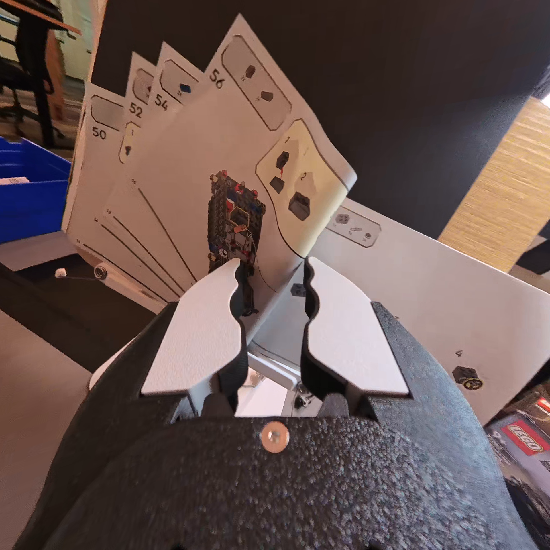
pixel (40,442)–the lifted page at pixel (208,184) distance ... 28.6 centimetres
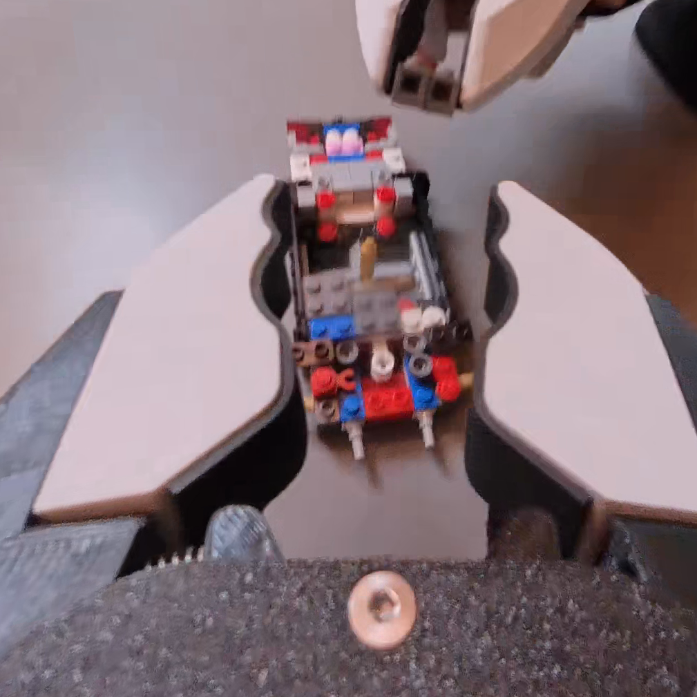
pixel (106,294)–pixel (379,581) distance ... 6.3 centimetres
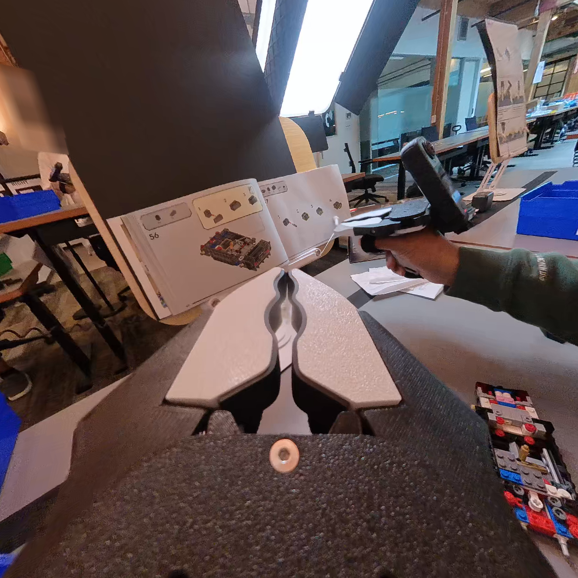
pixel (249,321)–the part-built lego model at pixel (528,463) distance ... 32.2 centimetres
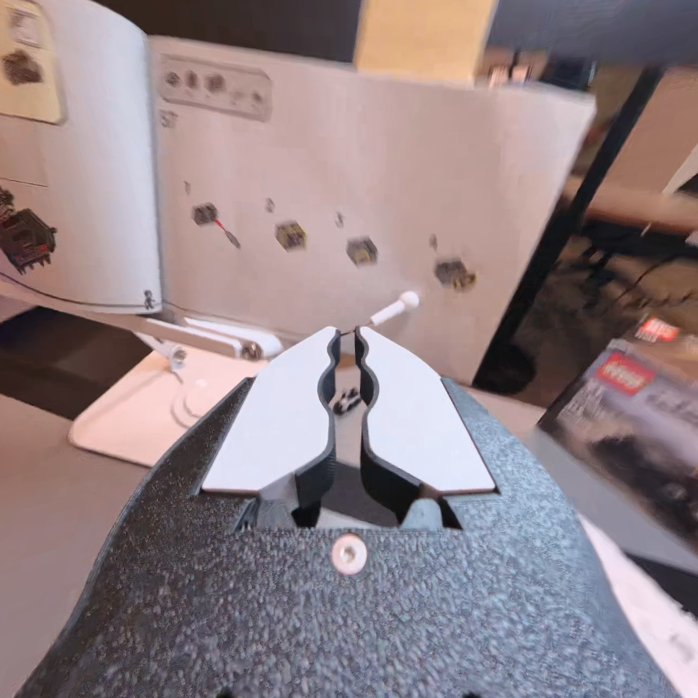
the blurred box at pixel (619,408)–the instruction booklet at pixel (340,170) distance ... 29.8 centimetres
